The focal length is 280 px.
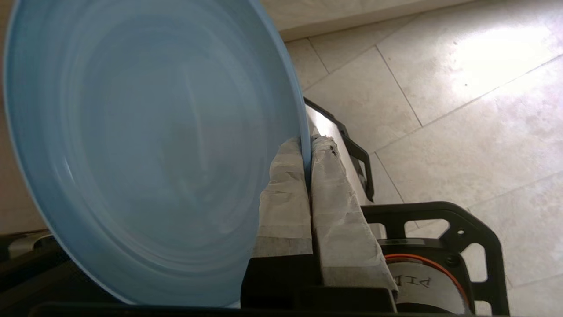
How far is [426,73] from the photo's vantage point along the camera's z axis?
0.939m

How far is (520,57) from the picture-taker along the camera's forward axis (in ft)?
2.801

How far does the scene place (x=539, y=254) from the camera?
94.5cm

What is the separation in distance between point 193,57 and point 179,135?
5.1 cm

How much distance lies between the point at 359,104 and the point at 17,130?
97.4 centimetres

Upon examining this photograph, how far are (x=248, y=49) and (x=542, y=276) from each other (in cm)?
129.5

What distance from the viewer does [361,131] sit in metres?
1.036

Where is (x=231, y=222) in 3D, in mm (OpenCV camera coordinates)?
(-33, 40, 183)

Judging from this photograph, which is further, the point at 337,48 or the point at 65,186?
the point at 337,48

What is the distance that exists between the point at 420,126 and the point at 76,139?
100.4cm

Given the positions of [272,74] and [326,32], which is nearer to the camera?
[272,74]

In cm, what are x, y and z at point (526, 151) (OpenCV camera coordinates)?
(77.6, -2.5, 89.6)

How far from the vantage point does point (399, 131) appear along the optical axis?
0.999 m

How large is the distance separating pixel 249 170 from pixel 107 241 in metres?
0.114

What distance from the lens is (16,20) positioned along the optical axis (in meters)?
0.146

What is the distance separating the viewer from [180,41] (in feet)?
0.523

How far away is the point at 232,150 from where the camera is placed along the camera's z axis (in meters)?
0.175

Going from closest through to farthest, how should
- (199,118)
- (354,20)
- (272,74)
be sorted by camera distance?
(272,74) < (199,118) < (354,20)

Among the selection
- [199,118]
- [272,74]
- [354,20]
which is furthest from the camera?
[354,20]

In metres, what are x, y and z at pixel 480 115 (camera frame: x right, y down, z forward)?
(0.642, -0.142, 0.915)

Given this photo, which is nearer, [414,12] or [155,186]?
[155,186]

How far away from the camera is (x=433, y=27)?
908 mm

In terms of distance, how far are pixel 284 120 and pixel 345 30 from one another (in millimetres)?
963
